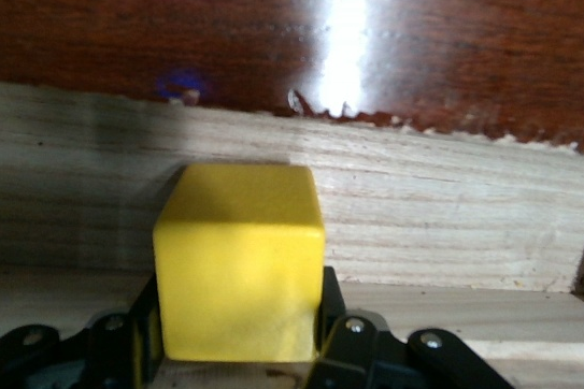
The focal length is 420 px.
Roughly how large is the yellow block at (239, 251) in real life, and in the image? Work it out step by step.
Physical size ≈ 6.7 cm
Opposite edges: (239, 164), (239, 360)
Size in pixels = 360 − 164 = 196 px
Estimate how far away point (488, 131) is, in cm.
9.3
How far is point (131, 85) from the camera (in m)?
0.081
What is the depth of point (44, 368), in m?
0.103
